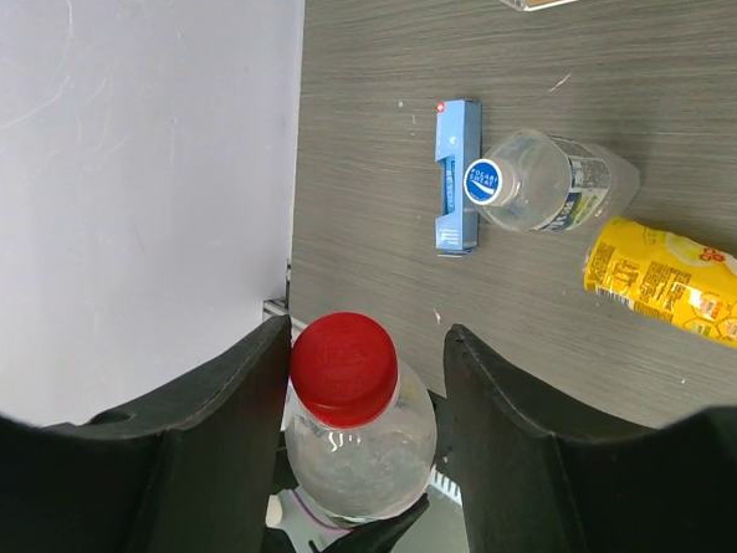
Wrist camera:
The camera sees the spot at pixel x=512, y=525 at a depth of 7.1 cm.
From the spot at pixel x=513, y=59 to the spot at pixel x=114, y=286 it is 61.7 cm.
The spot at pixel x=114, y=286 sits 71.9 cm from the camera.
